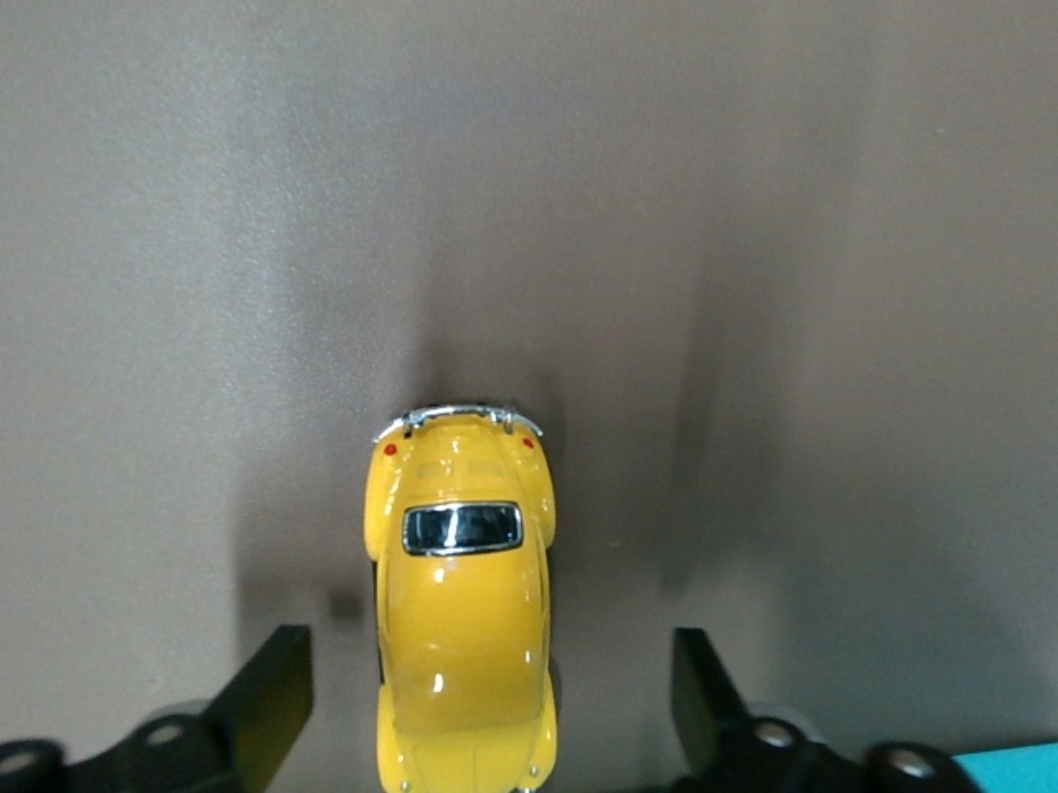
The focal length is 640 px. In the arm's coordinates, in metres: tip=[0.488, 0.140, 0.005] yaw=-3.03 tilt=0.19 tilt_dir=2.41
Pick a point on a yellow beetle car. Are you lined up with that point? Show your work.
Yellow beetle car: at (465, 613)
Spot straight below the gripper: (493, 645)
Offset right in the picture ≈ -0.006 m
Offset up in the picture ≈ 0.024 m
Picture right, in the arm's axes = (cos(yaw), sin(yaw)) = (cos(-3.03), sin(-3.03)) = (-0.994, -0.111)
Picture up, in the arm's axes = (-sin(yaw), cos(yaw)) = (0.111, -0.994)
Move = offset right · picture right + offset up · picture up = -0.006 · (-0.994, -0.111) + 0.024 · (0.111, -0.994) = (0.009, -0.023) m
New position = tip + move = (0.488, 0.140) + (0.009, -0.023) = (0.497, 0.117) m
Distance to move = √(0.009² + (-0.023)²) = 0.025 m
Lined up (within 0.02 m)? 0.025 ≥ 0.02, so no
